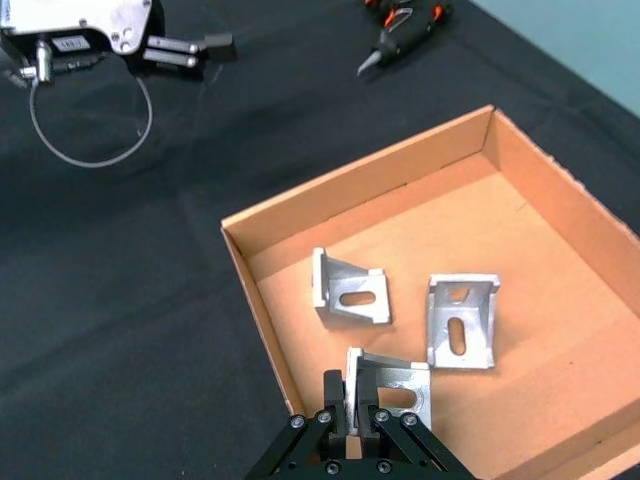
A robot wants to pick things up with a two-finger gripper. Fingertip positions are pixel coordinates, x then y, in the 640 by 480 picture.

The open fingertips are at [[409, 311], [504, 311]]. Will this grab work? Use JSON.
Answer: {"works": true}

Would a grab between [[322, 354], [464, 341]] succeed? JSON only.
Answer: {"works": false, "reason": "misses"}

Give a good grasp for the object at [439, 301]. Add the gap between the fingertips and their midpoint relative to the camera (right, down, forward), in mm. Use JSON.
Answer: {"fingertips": [[408, 323], [508, 314]], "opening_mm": 56, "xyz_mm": [79, 44, 222]}

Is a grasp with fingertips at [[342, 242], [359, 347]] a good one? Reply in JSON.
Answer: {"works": true}

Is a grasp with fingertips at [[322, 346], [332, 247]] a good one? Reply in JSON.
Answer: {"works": true}

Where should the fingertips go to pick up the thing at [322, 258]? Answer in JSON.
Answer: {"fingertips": [[343, 342], [348, 251]]}

